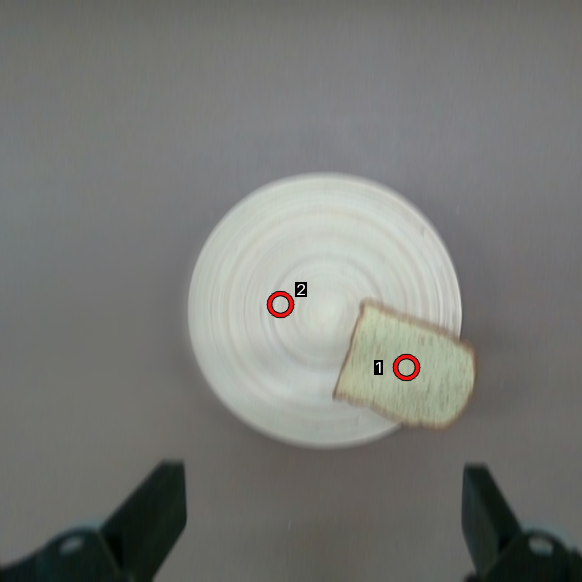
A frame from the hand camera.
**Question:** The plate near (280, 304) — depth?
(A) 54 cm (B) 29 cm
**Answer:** A

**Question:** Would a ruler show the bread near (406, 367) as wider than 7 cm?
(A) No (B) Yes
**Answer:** B

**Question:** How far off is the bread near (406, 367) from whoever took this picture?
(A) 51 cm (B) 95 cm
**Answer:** A

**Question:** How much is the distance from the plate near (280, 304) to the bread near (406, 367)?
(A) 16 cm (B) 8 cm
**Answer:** A

